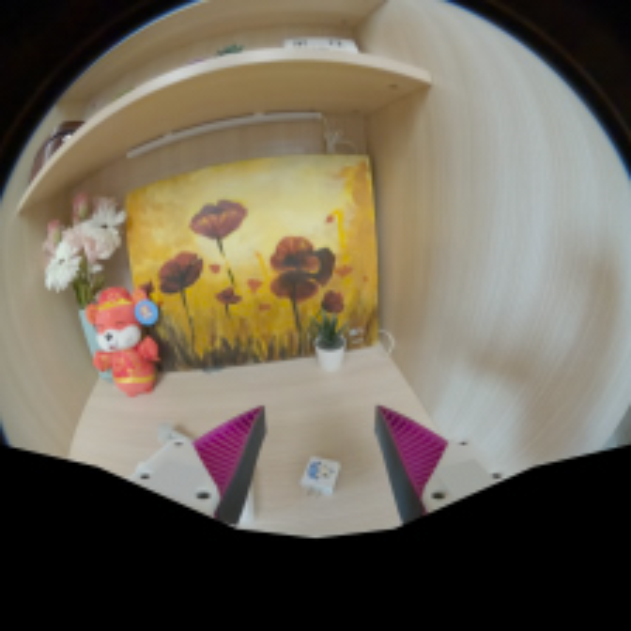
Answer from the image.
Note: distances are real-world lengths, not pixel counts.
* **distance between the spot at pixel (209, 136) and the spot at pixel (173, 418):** 550 mm
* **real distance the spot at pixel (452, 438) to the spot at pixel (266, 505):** 281 mm
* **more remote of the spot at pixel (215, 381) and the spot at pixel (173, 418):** the spot at pixel (215, 381)
